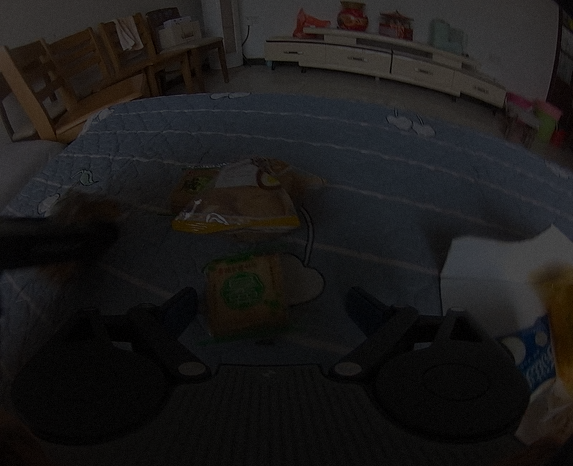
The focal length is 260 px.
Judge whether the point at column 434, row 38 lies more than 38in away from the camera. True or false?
true
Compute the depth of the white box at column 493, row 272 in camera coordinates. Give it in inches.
5.8
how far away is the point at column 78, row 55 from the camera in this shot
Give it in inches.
41.9
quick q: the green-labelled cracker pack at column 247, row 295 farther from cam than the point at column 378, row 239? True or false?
false
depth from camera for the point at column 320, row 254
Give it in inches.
7.0
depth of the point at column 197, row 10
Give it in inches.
75.5
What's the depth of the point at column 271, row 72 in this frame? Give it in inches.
87.1
